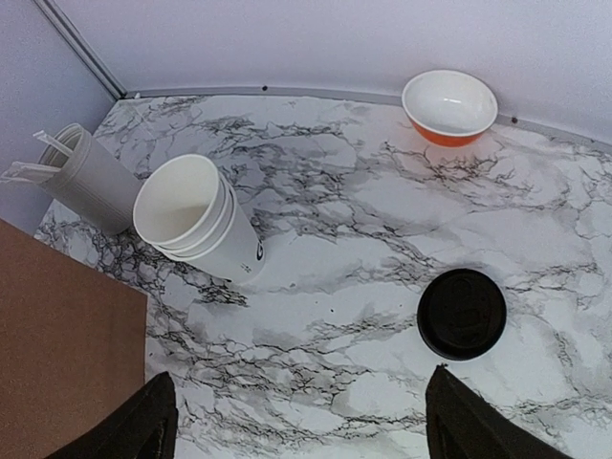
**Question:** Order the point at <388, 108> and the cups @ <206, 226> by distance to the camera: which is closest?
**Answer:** cups @ <206, 226>

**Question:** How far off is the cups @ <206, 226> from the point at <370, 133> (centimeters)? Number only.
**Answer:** 27.0

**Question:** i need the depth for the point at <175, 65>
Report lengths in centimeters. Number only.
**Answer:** 56.8

